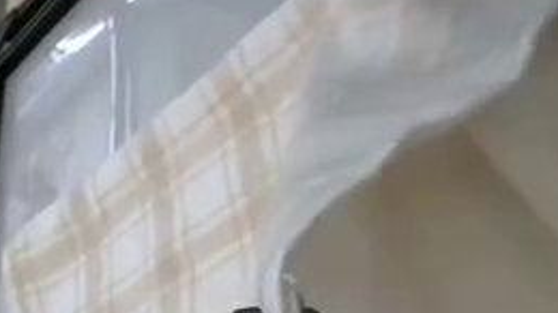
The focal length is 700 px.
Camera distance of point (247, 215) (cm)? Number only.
40.4
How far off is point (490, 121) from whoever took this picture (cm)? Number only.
31.6
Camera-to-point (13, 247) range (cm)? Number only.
55.4
